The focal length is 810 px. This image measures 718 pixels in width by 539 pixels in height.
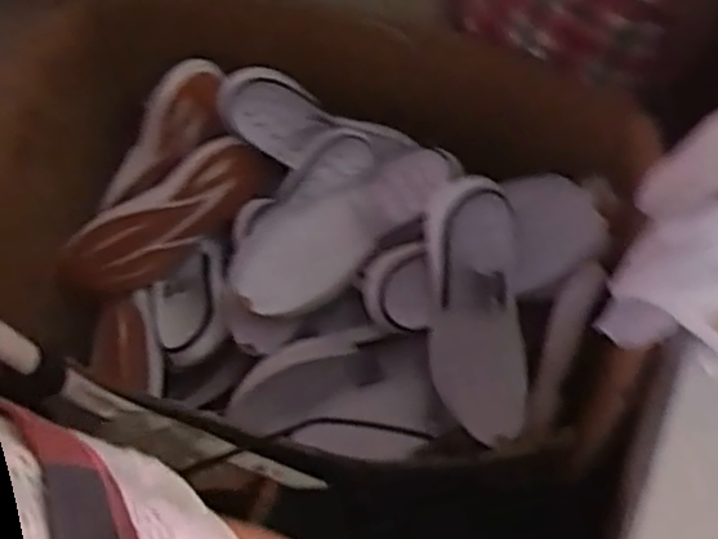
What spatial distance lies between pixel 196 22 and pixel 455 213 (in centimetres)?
41.4

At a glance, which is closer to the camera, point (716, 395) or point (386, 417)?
point (716, 395)

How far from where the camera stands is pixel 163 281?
1069 mm

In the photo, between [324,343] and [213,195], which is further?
[213,195]

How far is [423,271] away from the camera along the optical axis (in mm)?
911

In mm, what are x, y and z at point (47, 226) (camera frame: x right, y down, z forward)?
(-420, -58, 1097)

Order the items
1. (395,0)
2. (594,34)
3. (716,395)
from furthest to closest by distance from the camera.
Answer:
(395,0), (594,34), (716,395)

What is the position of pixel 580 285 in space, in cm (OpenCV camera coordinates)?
(25.2, 1.8, 91.4)

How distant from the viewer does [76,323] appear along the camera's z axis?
1074 mm

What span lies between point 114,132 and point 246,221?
0.759 ft

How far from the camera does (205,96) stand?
1019 mm

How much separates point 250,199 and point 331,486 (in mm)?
484

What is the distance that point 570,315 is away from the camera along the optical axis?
91.9 centimetres

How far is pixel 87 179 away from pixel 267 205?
10.52 inches

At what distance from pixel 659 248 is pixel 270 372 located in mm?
520

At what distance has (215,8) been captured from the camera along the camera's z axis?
3.216ft

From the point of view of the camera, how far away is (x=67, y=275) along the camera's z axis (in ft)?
3.55

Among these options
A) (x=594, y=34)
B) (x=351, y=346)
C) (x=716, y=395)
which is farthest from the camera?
(x=351, y=346)

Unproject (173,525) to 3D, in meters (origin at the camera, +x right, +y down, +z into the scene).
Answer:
(-0.069, 0.095, 0.303)

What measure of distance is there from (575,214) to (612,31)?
0.25 m

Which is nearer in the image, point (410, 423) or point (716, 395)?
point (716, 395)

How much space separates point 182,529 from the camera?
306mm

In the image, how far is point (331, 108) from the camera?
3.380ft
